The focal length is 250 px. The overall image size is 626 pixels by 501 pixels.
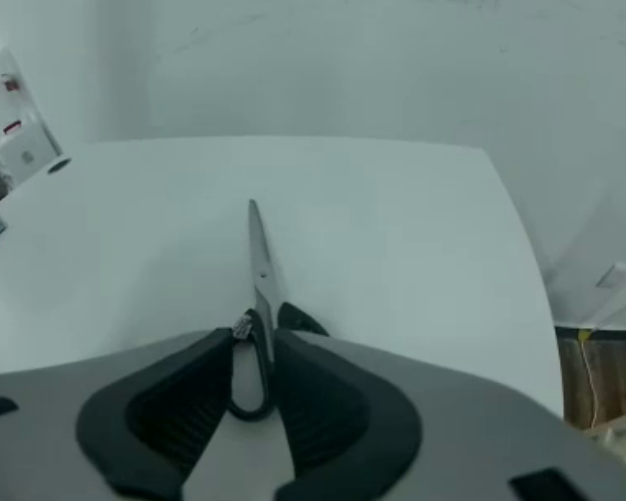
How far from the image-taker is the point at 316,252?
0.639ft

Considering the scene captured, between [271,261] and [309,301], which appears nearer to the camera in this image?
[309,301]

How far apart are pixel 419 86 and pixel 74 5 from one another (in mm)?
960

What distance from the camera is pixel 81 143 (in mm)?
738

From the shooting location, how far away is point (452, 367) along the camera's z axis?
0.450 ft

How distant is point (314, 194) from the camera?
0.791 ft

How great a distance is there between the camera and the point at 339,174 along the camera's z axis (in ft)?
0.854

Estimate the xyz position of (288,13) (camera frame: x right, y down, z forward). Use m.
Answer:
(-0.019, -0.424, 0.331)

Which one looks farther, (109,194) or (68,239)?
(109,194)

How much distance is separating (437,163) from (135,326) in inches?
12.98

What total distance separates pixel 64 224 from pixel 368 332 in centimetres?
37.0

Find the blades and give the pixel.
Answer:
[257, 260]

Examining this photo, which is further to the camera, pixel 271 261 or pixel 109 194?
pixel 109 194

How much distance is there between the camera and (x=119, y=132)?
0.638 m

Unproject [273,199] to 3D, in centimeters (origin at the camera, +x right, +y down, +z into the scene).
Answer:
(-3.8, -5.0, 23.9)

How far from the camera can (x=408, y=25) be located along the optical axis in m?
0.318

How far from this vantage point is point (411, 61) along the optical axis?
1.192 feet

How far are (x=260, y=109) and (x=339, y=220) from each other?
42.2 centimetres
